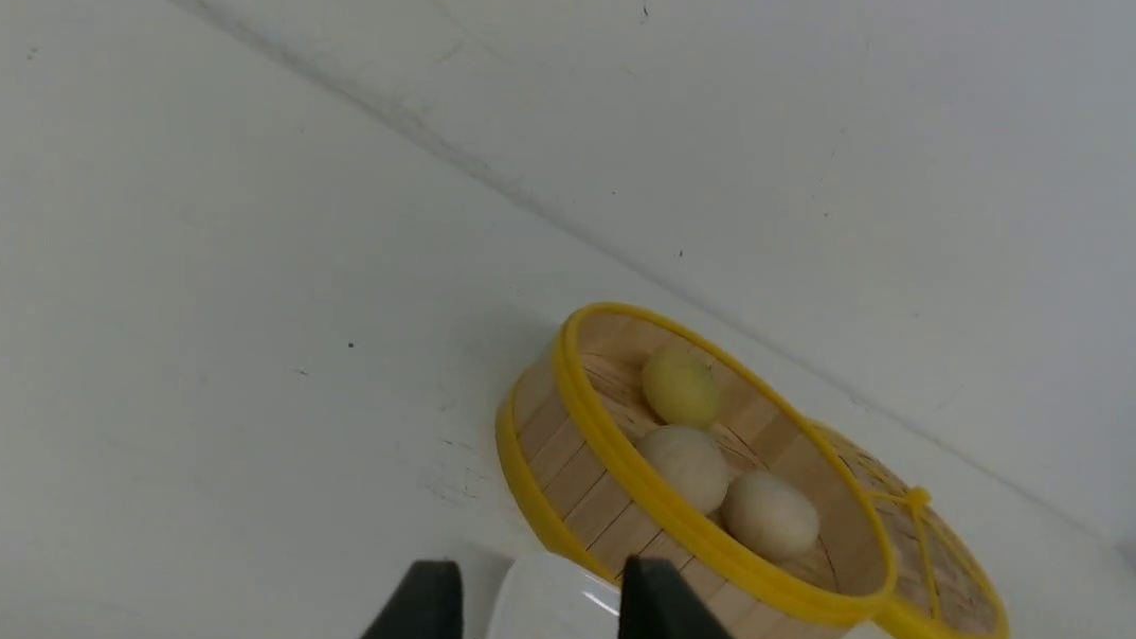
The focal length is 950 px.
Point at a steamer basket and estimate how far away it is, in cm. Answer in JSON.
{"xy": [607, 514], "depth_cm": 45.0}
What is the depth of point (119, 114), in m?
0.538
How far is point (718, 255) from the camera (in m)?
0.871
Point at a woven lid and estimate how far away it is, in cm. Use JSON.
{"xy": [945, 611], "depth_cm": 63.3}
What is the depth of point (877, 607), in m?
0.479
